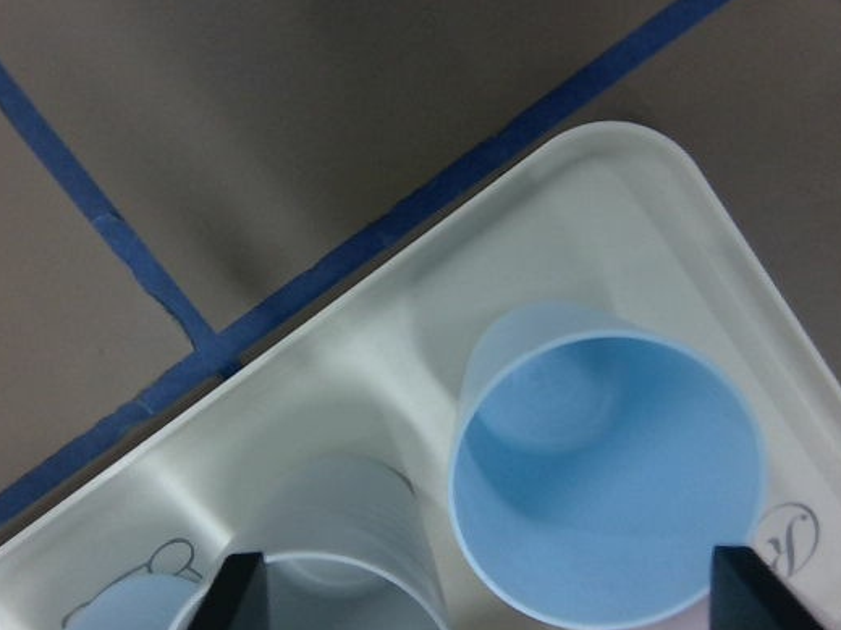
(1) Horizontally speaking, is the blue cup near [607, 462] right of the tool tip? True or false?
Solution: true
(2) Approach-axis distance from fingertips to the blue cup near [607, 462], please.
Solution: 82 millimetres
